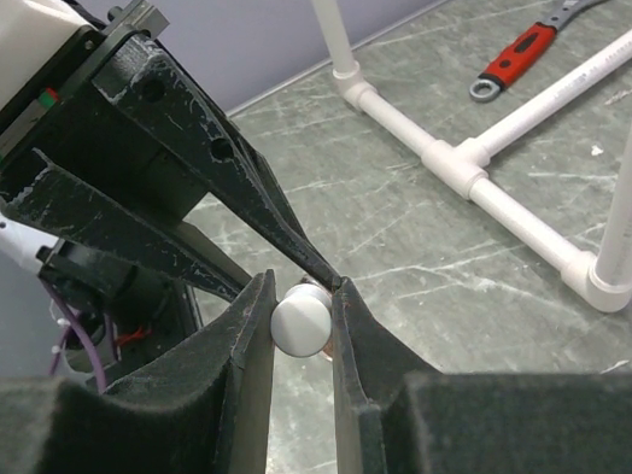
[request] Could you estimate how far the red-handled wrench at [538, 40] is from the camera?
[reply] 596 millimeters
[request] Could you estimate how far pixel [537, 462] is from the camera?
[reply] 30 millimeters
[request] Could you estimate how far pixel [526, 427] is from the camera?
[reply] 31 millimeters
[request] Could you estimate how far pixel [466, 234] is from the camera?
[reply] 506 millimeters
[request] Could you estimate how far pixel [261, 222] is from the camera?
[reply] 196 millimeters
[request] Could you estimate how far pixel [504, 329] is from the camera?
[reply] 445 millimeters
